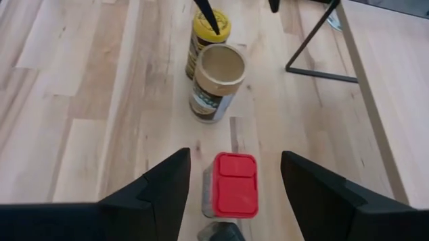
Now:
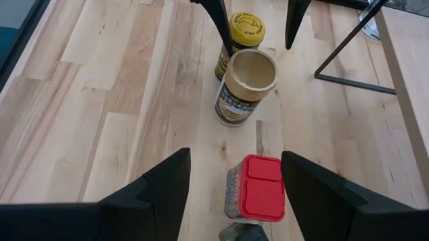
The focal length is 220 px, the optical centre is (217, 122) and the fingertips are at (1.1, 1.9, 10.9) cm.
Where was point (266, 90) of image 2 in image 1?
[237, 83]
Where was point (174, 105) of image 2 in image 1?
[145, 107]
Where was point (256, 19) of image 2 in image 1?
[220, 15]
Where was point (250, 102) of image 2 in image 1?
[222, 98]
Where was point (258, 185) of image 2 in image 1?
[230, 182]
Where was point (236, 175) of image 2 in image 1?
[210, 174]
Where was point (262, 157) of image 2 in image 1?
[233, 154]
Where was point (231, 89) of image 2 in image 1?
[202, 85]
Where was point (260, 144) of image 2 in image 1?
[235, 141]
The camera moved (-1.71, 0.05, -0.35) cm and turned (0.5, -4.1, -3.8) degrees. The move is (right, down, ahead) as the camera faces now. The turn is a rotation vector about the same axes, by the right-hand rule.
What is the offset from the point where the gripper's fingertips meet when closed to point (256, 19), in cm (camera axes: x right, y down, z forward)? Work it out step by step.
In image 1: (220, 15)
Lens distortion: small
Corrected for the turn = (220, 15) rotated by (-0.5, 4.1, 3.8) degrees = (243, 18)
Disparity in x = 243 − 256 = -13 px
Pixels from centre = 243 − 217 = 26 px
Depth = (focal length × move right − pixels from centre × move ahead) / disparity = (220 × (-1.71) − 26 × (-0.35)) / (-13) = (-376.2 − (-9.1)) / (-13) = -367.1 / (-13) = 28.2 cm
Right of the camera = (x − centre x) × depth / focal length = (256 − 217) × 28.2 / 220 = 5.0 cm
Down from the camera = (y − centre y) × depth / focal length = (19 − 122) × 28.2 / 220 = -13.2 cm
From the fingertips = (right, down, depth) − fingertips = (5.0, -13.2, 28.2) − (1.1, 1.9, 10.9) = (3.9, -15.1, 17.3) cm
Between the fingers? no
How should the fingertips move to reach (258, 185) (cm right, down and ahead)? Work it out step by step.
In image 1: (230, 182)
Lens distortion: small
Corrected for the turn = (230, 182) rotated by (-0.5, 4.1, 3.8) degrees = (242, 186)
Disparity in x = 242 − 258 = -16 px
Pixels from centre = 242 − 217 = 25 px
Depth = (focal length × move right − pixels from centre × move ahead) / disparity = (220 × (-1.71) − 25 × (-0.35)) / (-16) = (-376.2 − (-8.75)) / (-16) = -367.45 / (-16) = 23.0 cm
Right of the camera = (x − centre x) × depth / focal length = (258 − 217) × 23.0 / 220 = 4.3 cm
Down from the camera = (y − centre y) × depth / focal length = (185 − 122) × 23.0 / 220 = 6.6 cm
From the fingertips = (right, down, depth) − fingertips = (4.3, 6.6, 23.0) − (1.1, 1.9, 10.9) = (3.2, 4.7, 12.1) cm
Between the fingers? no
